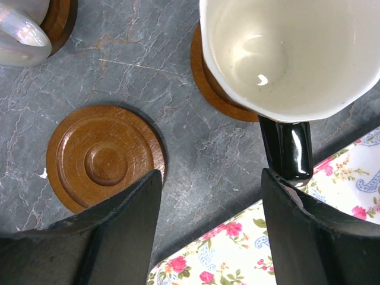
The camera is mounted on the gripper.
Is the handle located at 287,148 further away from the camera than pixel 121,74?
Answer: no
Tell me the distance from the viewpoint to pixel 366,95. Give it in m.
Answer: 0.212 m
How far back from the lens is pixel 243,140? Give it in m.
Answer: 0.230 m
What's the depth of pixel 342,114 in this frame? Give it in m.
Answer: 0.216 m
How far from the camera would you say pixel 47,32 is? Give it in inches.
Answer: 9.0 in
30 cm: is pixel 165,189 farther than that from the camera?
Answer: no
